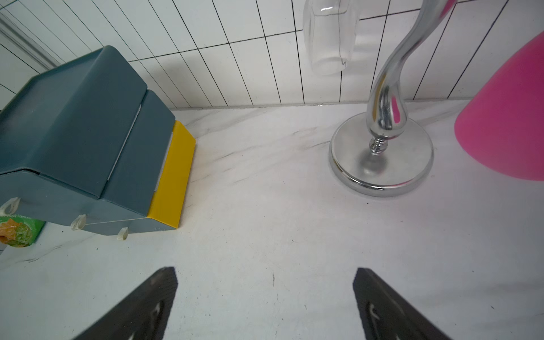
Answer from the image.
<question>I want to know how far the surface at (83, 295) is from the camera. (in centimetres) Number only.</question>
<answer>35.7</answer>
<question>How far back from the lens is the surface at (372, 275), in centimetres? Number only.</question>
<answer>8.6</answer>
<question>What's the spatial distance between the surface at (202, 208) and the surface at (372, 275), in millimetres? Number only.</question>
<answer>336</answer>
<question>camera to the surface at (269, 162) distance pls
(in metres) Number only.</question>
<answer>0.382</answer>
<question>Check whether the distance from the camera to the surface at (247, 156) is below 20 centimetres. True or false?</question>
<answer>False</answer>
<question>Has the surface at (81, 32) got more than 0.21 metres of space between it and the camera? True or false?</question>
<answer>True</answer>
